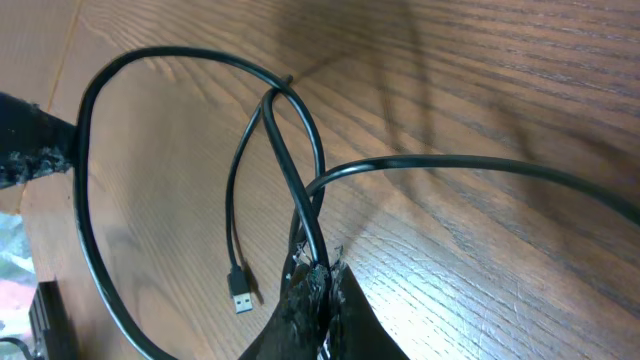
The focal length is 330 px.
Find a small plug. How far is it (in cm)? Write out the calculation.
Pixel: (236, 278)
Edges: (234, 266), (245, 311)
Size in the image = √((245 − 234)² + (311 − 266)²) = 46 px
Actual size ≈ 3.4 cm
Depth = focal length × actual size ÷ size in the image = 330 × 3.4 ÷ 46 = 24.4 cm
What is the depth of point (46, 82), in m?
0.681
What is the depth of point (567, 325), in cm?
13.0
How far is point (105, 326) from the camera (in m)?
0.391
